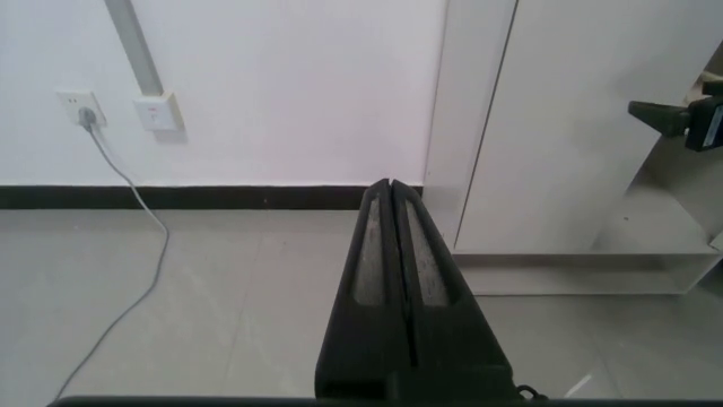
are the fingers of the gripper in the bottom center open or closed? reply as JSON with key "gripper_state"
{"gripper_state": "closed"}
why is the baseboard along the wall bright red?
It isn't red, it's black.
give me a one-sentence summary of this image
A black robot gripper points into a room with a pale tiled floor, a white wall with electrical fittings and a cable, and a white cabinet on the right where another black gripper is partly visible.
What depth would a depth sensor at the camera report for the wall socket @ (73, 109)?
62.8 cm
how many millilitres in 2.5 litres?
2500 ml
